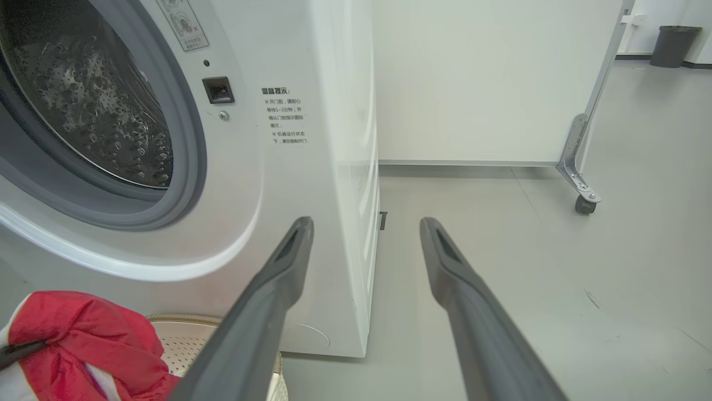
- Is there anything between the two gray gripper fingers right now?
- No, the fingers are open and aren't holding anything.
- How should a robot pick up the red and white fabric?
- Pinch a raised fold of the fabric firmly and lift it slowly so it doesn't snag on the basket.
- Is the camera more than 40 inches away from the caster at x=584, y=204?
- no
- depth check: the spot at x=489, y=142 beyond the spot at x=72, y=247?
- yes
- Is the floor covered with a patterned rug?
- No, the floor is bare, smooth and grayish.
